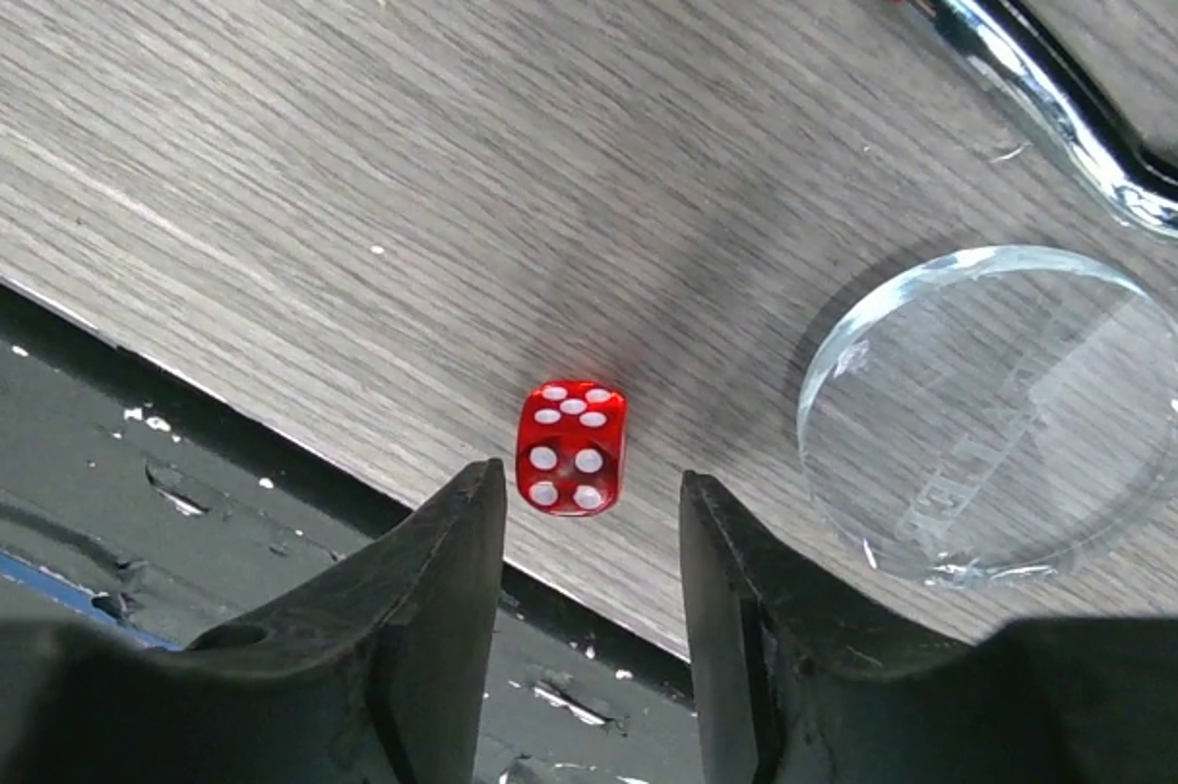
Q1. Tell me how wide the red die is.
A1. 1.7 cm wide.

